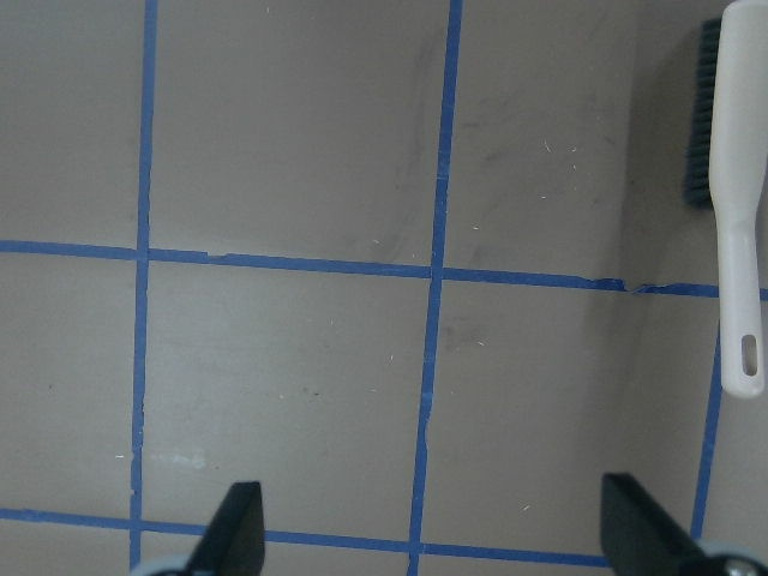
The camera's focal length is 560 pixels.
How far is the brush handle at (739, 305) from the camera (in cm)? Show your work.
Real size ≈ 12.3 cm
Edges: (737, 220), (743, 397)
Apparent size = sqrt((743 - 737)^2 + (397 - 220)^2) = 177 px
Depth = focal length * real size / apparent size = 560 * 12.3 / 177 = 38.9 cm
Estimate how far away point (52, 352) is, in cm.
47.4
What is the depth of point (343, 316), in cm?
46.2
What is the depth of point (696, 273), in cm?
44.9
